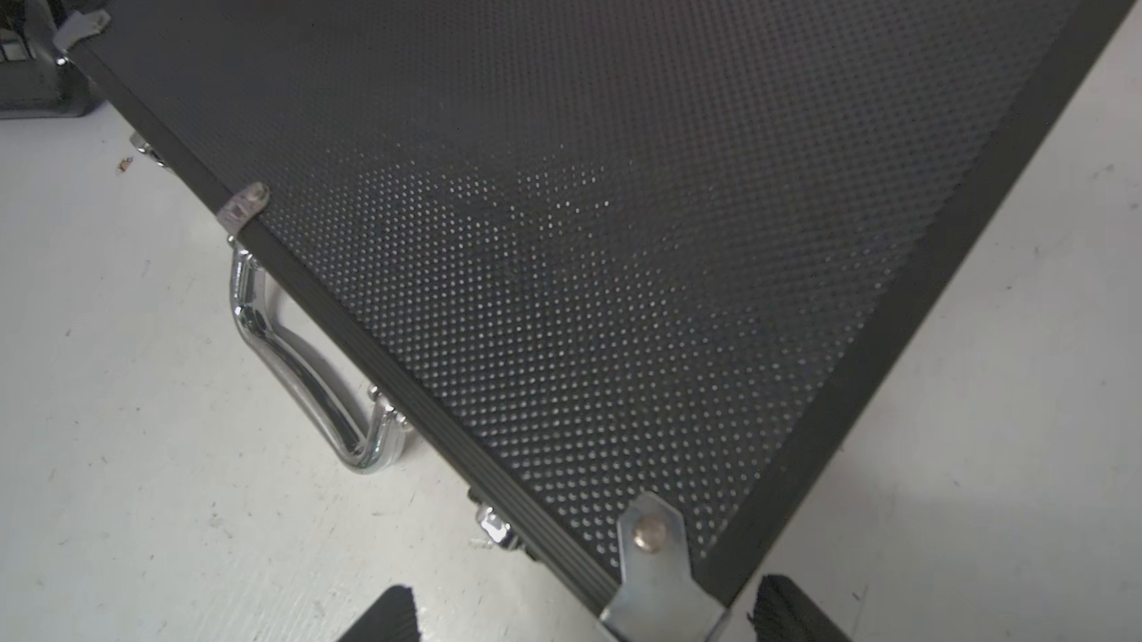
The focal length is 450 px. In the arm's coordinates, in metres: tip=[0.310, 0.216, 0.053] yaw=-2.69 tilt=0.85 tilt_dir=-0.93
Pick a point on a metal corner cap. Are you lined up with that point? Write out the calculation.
Metal corner cap: pixel (662, 597)
Where the gripper would land if lowered straight down: (560, 602)
Gap right in the picture ≈ 0.021 m
Gap up in the picture ≈ 0.002 m
Picture right, in the arm's axes = (cos(yaw), sin(yaw)) = (cos(-2.69), sin(-2.69)) = (-0.900, -0.436)
Picture up, in the arm's axes = (-sin(yaw), cos(yaw)) = (0.436, -0.900)
Move = gap right · picture right + gap up · picture up = 0.021 · (-0.900, -0.436) + 0.002 · (0.436, -0.900) = (-0.018, -0.011) m
New position = tip + move = (0.310, 0.216) + (-0.018, -0.011) = (0.292, 0.205) m
Distance to move = √((-0.018)² + (-0.011)²) = 0.021 m
Lined up (within 0.02 m)? 0.021 ≥ 0.02, so no
